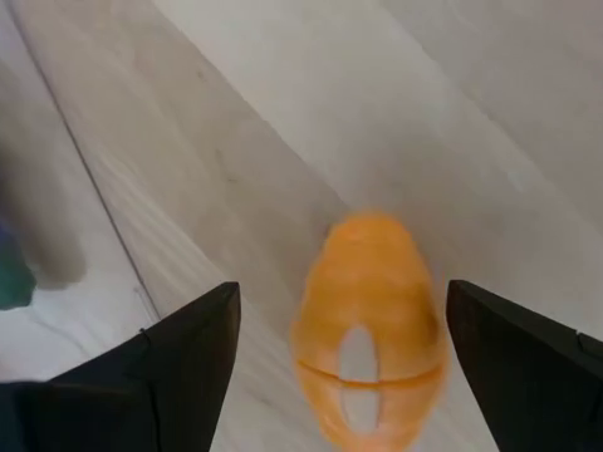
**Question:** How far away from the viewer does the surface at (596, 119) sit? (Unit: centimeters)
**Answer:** About 10.7 centimeters

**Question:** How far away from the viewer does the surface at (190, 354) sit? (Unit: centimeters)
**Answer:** About 7.0 centimeters

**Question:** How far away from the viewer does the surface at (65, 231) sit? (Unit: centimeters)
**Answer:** About 14.7 centimeters

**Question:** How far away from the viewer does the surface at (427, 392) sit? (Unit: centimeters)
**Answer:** About 10.7 centimeters

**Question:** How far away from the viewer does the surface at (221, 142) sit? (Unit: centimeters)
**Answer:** About 12.9 centimeters

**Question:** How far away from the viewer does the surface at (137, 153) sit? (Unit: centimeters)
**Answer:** About 13.6 centimeters

